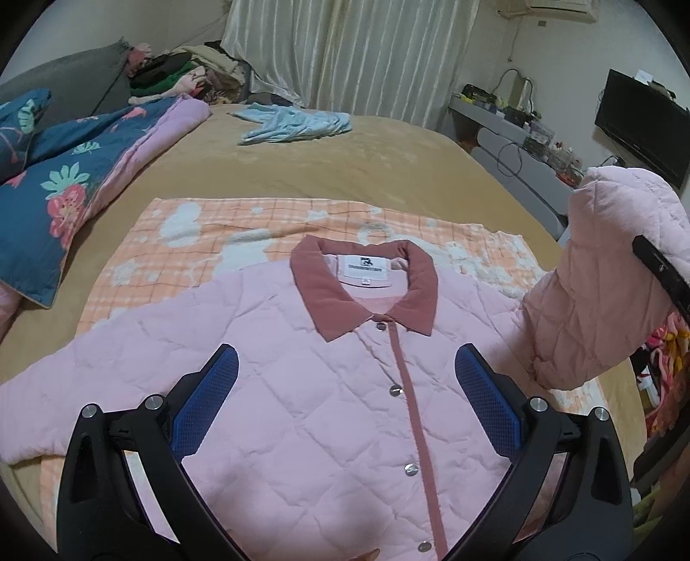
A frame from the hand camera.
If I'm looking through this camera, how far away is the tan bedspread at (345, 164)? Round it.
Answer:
From the lens, the tan bedspread at (345, 164) is about 76 cm away.
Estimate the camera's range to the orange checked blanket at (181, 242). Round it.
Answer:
From the viewpoint of this photo, the orange checked blanket at (181, 242) is 42 cm away.
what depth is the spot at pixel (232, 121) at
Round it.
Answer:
Seen from the camera, the spot at pixel (232, 121) lies at a depth of 99 cm.
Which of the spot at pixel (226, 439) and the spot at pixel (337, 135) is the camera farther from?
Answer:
Of the pair the spot at pixel (226, 439) and the spot at pixel (337, 135), the one farther out is the spot at pixel (337, 135).
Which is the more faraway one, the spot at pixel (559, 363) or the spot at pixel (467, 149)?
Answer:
Ranking the spot at pixel (559, 363) and the spot at pixel (467, 149) by depth, the farther comes out as the spot at pixel (467, 149).
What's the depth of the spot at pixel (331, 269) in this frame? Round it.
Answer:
The camera is separated from the spot at pixel (331, 269) by 41 cm.
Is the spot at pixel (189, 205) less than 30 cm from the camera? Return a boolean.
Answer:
False
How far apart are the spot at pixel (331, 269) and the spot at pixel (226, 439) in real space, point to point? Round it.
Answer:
The estimated distance from the spot at pixel (226, 439) to the spot at pixel (331, 269) is 28 cm.
